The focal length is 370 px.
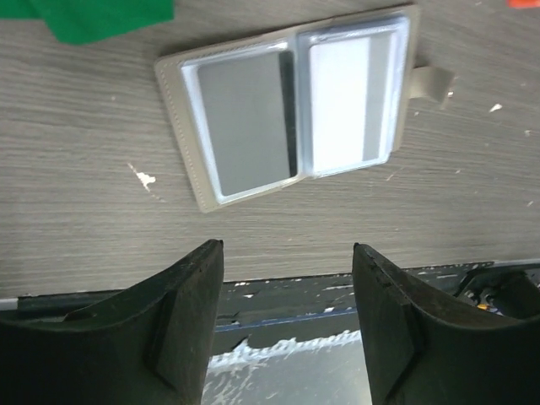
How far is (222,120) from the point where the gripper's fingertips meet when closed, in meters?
0.10

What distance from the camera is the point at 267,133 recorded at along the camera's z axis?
0.22 meters

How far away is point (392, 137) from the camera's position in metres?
0.25

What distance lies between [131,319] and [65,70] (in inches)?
6.15

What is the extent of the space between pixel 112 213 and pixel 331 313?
26.4 cm

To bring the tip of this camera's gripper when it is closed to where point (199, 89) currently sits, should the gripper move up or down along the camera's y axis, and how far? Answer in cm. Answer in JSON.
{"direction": "up", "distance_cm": 7.8}

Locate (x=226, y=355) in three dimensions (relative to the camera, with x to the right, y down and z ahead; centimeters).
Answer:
(-4.5, 15.9, 38.0)

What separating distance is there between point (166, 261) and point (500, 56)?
0.29 m

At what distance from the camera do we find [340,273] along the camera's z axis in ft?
1.20

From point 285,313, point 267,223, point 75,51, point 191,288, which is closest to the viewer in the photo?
point 191,288

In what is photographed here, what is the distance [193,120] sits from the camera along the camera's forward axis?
0.20m

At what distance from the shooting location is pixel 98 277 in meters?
0.27

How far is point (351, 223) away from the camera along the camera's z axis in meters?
0.32

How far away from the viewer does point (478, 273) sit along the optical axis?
0.46 m

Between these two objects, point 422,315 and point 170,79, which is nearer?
point 422,315

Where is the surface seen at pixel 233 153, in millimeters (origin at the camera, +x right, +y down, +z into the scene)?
(-22, -30, 225)

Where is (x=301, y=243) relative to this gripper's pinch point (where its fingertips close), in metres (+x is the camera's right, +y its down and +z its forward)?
(0.021, 0.017, 0.167)

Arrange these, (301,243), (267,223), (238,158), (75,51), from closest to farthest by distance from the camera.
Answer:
1. (75,51)
2. (238,158)
3. (267,223)
4. (301,243)

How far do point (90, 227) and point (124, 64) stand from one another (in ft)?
0.35

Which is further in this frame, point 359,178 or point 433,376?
point 359,178

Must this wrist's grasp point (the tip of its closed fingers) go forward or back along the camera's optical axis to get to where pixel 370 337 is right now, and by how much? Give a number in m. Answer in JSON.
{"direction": "back", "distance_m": 0.037}

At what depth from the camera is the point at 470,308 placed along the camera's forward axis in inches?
2.98

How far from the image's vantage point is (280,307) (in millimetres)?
366

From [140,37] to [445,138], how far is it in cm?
23.9

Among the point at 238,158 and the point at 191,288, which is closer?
the point at 191,288

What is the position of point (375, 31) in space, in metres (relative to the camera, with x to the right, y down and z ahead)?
(0.059, -0.095, 0.200)

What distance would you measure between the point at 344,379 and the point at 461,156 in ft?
1.25
